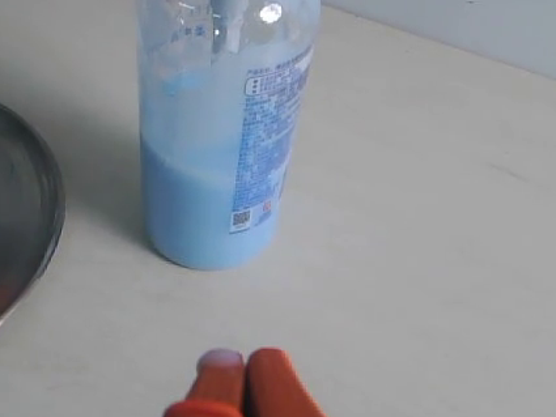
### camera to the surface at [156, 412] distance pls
12 inches

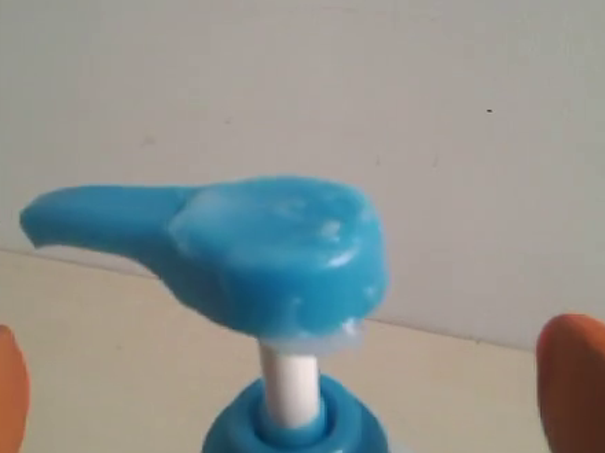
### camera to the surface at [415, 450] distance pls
15 inches

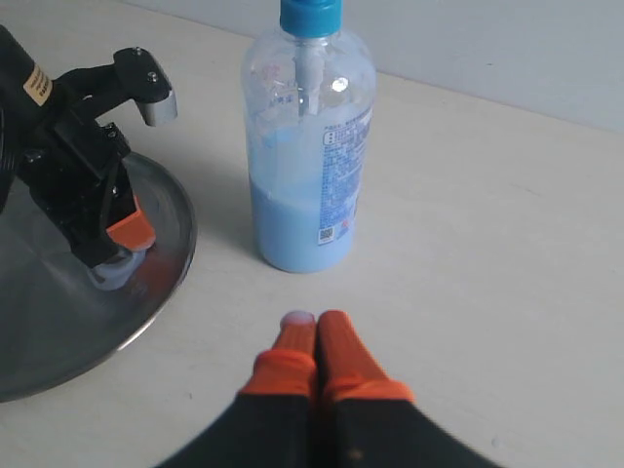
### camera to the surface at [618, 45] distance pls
18 inches

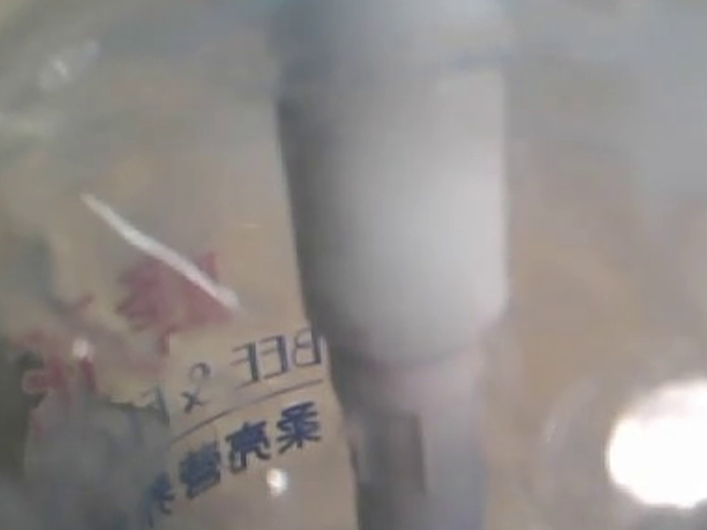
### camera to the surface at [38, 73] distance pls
13 inches

